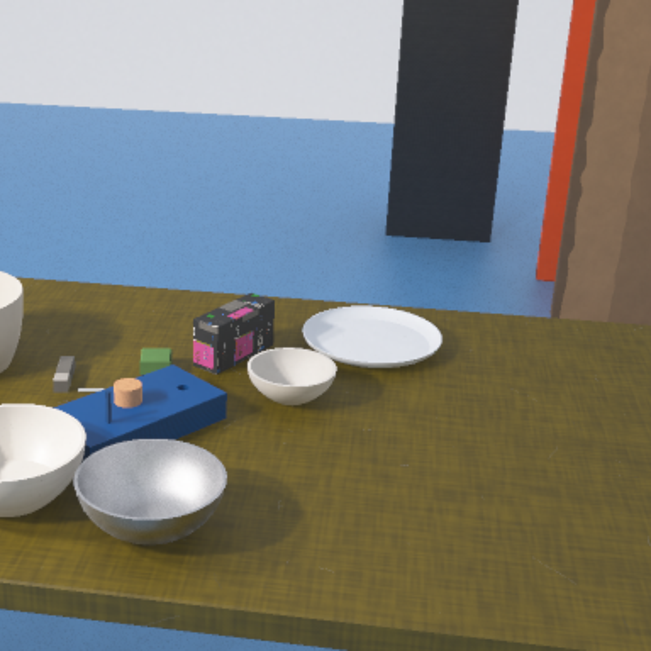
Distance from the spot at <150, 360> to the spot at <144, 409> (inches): 5.2
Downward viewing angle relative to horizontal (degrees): 24
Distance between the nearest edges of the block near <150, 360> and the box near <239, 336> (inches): 0.9
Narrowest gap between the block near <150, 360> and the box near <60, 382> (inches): 2.9
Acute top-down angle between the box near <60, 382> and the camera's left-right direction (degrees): 85
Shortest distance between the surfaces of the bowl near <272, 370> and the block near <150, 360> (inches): 3.6
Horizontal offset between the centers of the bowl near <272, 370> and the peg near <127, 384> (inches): 7.0
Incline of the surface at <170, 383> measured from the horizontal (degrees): 1
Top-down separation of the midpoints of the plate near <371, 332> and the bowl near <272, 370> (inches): 6.6
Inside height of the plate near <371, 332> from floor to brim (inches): 0.5
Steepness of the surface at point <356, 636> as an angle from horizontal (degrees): 90
